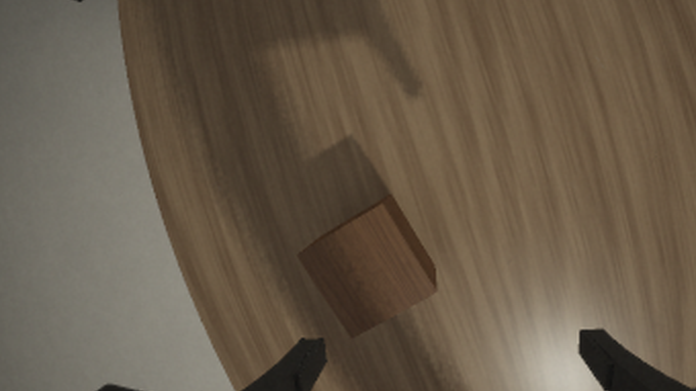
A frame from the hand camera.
Query: distance from camera to the cube seen at (371, 267)?
Result: 231 mm
Query: How far away does pixel (604, 103) sit from the point where this was shot?
Result: 250 mm
Query: At what distance from the camera does pixel (563, 322) appear?
Result: 269 mm
